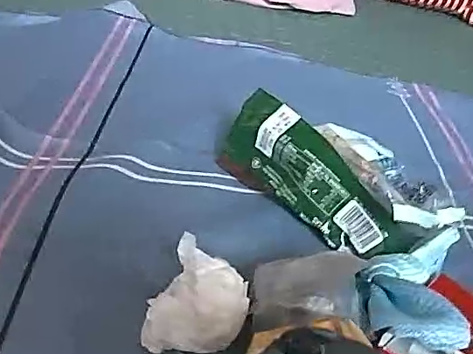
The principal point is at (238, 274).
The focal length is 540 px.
How many cm is the white tissue wad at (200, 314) from the camera along each axis? The axes are x right, y down, z forward; give signed x, y, z.
=> [-0.9, 2.9, 24.7]
Find the green packet in the camera frame (x right, y down, z forward) and report its coordinates in cm.
=> [3.4, -6.3, 34.0]
